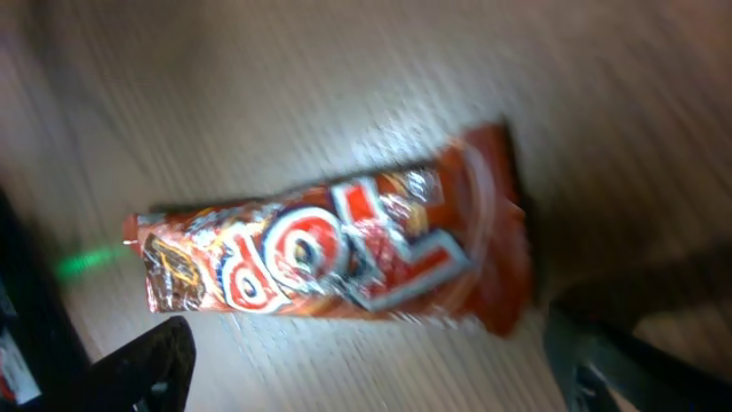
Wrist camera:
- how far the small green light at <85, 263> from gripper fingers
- From the end effector fingertips to the small green light at <85, 263> it is 8.9 in.
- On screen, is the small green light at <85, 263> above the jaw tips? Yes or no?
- Yes.
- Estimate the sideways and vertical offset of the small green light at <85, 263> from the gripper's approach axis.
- Aligning the claw with the small green light at <85, 263> in the gripper's frame takes 7.0 in left and 2.4 in down.
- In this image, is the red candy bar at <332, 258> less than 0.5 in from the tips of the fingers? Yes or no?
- No
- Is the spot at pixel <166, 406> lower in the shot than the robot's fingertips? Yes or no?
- Yes.
